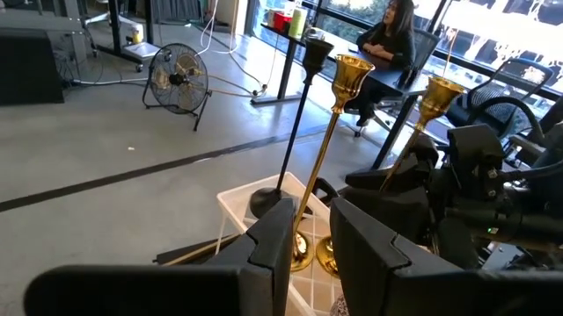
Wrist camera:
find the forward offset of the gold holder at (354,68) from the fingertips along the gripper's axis 14.0 cm
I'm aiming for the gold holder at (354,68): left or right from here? right
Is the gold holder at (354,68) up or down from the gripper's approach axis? up
